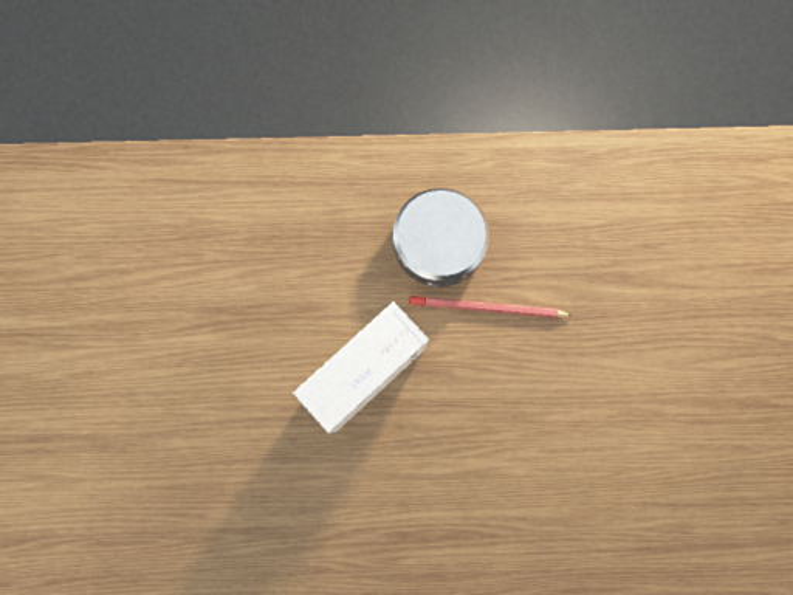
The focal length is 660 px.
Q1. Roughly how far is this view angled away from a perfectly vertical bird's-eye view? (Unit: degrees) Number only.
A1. 11

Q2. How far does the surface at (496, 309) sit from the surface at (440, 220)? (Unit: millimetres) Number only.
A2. 94

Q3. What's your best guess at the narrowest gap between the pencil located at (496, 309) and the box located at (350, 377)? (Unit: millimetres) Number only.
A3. 19

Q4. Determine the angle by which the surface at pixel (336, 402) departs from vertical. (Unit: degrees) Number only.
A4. 90

